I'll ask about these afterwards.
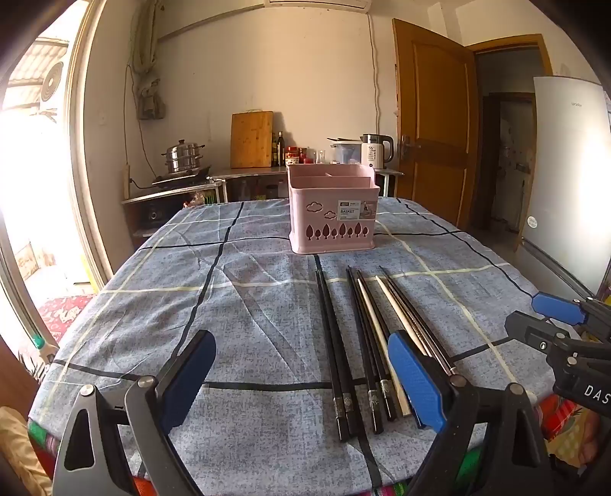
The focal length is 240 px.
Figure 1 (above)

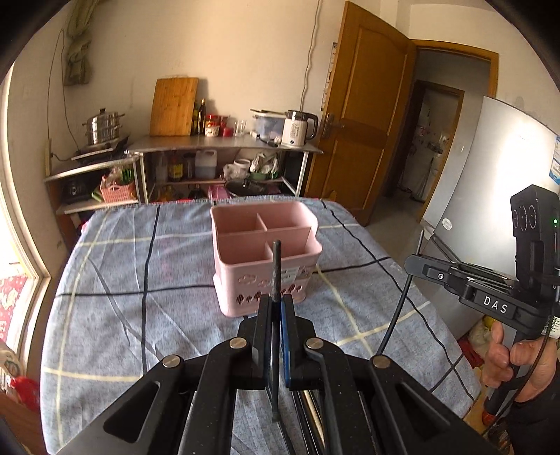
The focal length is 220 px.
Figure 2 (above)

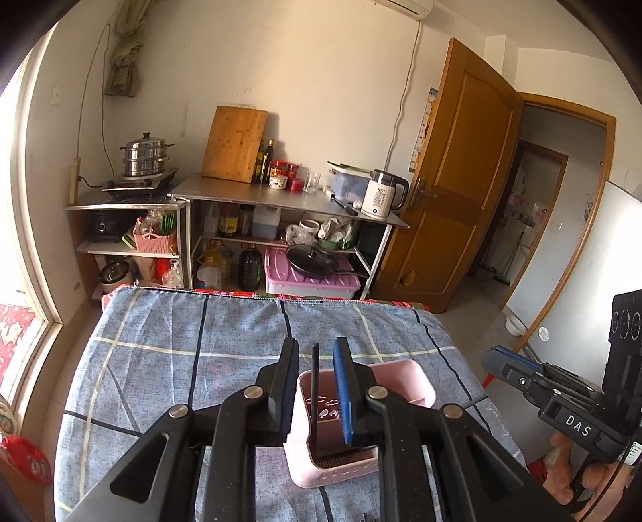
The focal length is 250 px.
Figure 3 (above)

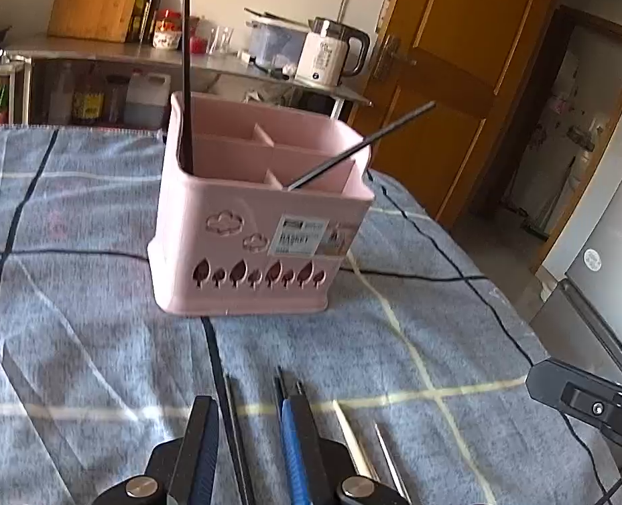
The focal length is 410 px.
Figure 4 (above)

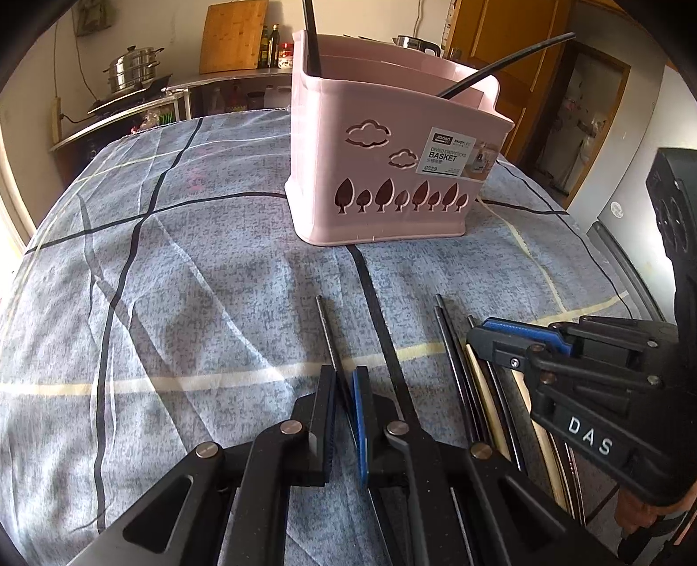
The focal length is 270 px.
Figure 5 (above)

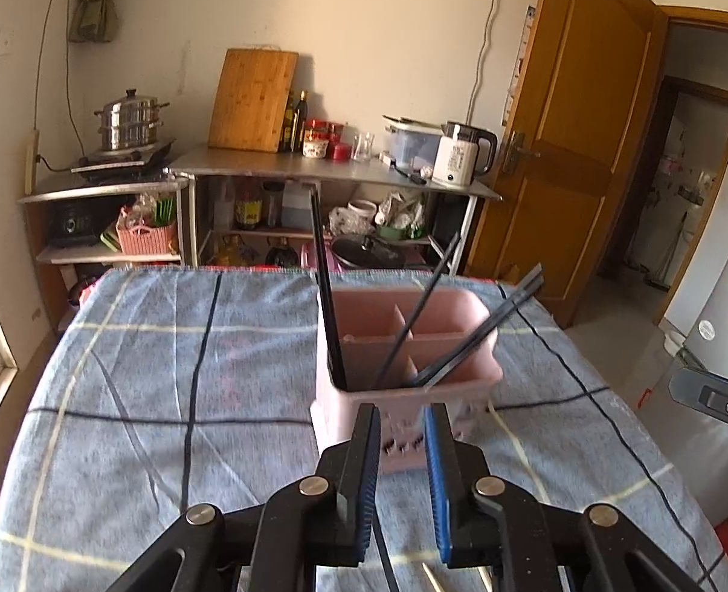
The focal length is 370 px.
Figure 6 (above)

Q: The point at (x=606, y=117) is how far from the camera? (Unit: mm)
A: around 1260 mm
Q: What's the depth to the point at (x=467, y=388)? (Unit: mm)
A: around 279 mm
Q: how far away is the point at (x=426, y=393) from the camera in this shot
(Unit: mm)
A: around 269 mm
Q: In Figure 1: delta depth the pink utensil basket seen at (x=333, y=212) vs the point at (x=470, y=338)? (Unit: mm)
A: around 161 mm
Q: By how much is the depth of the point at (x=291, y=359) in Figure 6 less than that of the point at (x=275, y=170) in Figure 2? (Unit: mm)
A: 1157 mm
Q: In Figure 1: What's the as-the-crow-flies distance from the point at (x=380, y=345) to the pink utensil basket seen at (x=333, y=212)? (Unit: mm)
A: around 225 mm
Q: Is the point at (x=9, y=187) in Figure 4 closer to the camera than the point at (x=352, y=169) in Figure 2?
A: yes
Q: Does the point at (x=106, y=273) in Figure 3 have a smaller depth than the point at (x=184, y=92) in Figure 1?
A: yes
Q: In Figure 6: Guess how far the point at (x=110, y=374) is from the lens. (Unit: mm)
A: around 349 mm
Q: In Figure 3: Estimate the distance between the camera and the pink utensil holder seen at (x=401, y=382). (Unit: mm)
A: around 271 mm
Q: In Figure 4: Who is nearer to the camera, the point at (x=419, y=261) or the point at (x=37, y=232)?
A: the point at (x=37, y=232)
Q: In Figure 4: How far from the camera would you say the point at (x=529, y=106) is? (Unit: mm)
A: around 2790 mm
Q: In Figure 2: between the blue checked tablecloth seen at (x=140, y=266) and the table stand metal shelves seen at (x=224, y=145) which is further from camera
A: the table stand metal shelves
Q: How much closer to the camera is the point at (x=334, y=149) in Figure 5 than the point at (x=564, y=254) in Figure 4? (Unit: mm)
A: 2381 mm
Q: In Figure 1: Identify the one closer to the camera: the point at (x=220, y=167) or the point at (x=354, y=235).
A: the point at (x=354, y=235)
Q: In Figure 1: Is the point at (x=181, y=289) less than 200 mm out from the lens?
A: no
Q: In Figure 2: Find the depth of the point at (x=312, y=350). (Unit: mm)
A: around 74 mm
